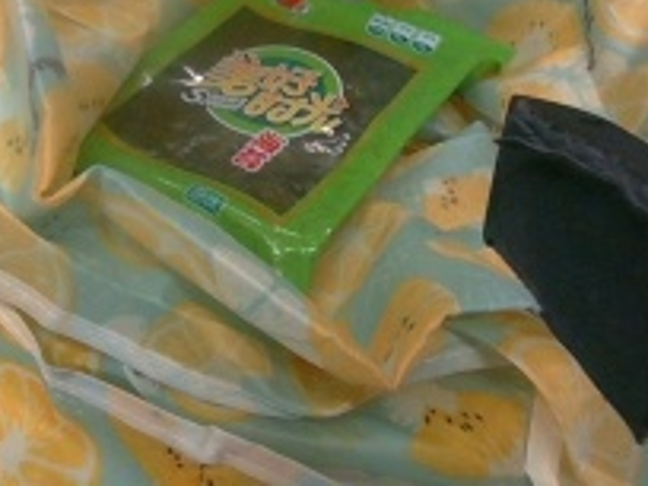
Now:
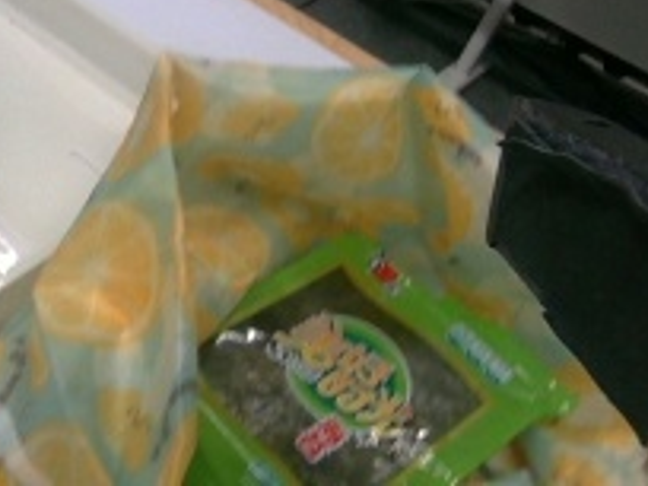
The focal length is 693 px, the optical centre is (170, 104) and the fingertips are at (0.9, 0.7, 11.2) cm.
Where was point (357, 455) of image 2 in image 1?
[297, 153]
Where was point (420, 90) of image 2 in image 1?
out of view
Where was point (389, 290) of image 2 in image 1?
[299, 11]
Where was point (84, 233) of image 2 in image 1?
out of view
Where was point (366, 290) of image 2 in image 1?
[276, 18]
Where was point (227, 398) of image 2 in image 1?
[149, 150]
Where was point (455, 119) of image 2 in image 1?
out of view
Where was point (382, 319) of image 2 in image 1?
[298, 37]
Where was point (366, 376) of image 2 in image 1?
[293, 88]
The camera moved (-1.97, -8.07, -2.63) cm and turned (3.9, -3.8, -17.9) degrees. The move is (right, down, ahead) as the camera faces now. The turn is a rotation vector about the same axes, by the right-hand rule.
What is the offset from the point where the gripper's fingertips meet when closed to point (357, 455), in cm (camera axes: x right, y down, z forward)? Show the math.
In image 1: (297, 153)
Lens distortion: small
With the camera's turn undone = (297, 153) rotated by (-3.9, 3.8, 17.9) degrees = (317, 246)
Parallax in y = 246 - 455 = -209 px
Pixels from centre = 246 - 104 = 142 px
Depth = (focal length × move down - pixels from centre × move ahead) / parallax = (693 × (-8.07) - 142 × (-2.63)) / (-209) = (-5592.51 - (-373.46)) / (-209) = -5219.05 / (-209) = 25.0 cm
Right of the camera = (x - centre x) × depth / focal length = (357 - 170) × 25.0 / 693 = 6.7 cm
Down from the camera = (y - centre y) × depth / focal length = (455 - 104) × 25.0 / 693 = 12.7 cm
From the fingertips = (right, down, depth) - fingertips = (6.7, 12.7, 25.0) - (0.9, 0.7, 11.2) = (5.8, 12.0, 13.8) cm
Between the fingers? no
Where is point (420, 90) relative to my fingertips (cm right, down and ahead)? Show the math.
In image 1: out of view, so can't triangulate
Estimated depth ≈ 27.3 cm
Right of the camera = (x - centre x) × depth / focal length = (420 - 170) × 27.3 / 693 = 9.8 cm
Down from the camera = (y - centre y) × depth / focal length = (90 - 104) × 27.3 / 693 = -0.6 cm
From the fingertips = (right, down, depth) - fingertips = (9.8, -0.6, 27.3) - (0.9, 0.7, 11.2) = (8.9, -1.3, 16.1) cm
Between the fingers? no
